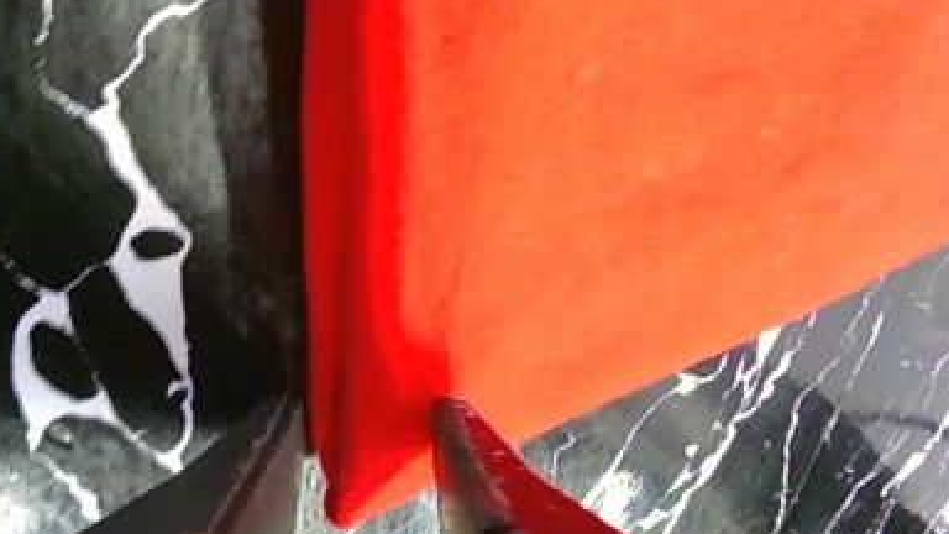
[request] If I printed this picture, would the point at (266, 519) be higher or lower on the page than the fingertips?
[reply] The point at (266, 519) is lower in the picture.
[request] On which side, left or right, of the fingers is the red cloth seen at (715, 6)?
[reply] I'd say right.
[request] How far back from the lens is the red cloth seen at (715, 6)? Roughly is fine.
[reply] The camera is 15 cm from the red cloth seen at (715, 6).
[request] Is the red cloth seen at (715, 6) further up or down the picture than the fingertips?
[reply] In the picture, the red cloth seen at (715, 6) appears further up.
